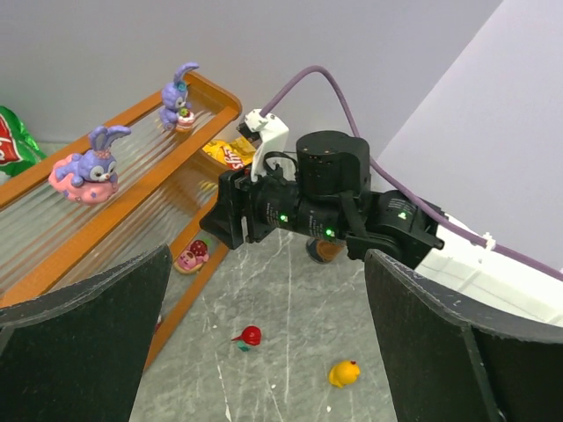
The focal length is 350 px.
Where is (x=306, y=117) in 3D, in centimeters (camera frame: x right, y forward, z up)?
(6.9, 91.0, 25.3)

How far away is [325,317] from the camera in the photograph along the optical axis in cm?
70.6

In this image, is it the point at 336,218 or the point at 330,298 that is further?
the point at 330,298

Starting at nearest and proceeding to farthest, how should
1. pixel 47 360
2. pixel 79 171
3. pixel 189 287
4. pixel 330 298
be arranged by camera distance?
pixel 47 360 → pixel 79 171 → pixel 189 287 → pixel 330 298

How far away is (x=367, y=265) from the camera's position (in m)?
0.143

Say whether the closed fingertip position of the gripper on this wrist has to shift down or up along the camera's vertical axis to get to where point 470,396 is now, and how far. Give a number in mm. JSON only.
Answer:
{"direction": "down", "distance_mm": 18}

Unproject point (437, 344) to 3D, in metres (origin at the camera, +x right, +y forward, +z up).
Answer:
(0.036, 0.079, -0.030)

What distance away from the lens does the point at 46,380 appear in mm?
72

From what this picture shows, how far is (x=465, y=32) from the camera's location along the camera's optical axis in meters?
0.810

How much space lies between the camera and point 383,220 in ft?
1.101

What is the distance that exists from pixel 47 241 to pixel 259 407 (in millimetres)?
421

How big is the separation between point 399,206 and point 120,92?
1.986ft

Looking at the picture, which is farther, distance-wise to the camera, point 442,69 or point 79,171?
point 442,69

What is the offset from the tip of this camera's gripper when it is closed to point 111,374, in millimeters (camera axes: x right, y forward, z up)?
(-43, -50, -29)

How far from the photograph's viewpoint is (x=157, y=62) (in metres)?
0.662

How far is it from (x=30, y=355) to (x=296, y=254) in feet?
2.360

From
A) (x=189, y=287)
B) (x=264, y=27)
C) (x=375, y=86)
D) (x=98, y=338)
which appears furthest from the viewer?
(x=375, y=86)

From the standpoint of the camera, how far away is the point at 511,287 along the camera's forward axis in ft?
1.014

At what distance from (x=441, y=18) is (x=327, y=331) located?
28.58 inches

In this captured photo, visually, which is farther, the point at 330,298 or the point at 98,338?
the point at 330,298

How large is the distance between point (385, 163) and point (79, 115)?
84.5cm

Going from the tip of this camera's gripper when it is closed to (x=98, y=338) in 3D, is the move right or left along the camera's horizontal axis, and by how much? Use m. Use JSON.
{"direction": "left", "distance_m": 0.043}

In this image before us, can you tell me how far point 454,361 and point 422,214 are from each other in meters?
0.299

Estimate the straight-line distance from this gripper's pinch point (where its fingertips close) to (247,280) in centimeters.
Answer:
55.7

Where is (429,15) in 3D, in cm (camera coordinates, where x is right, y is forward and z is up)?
(32.7, 74.5, 43.3)

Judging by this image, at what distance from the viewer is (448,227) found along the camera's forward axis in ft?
1.116

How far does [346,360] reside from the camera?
66.5 centimetres
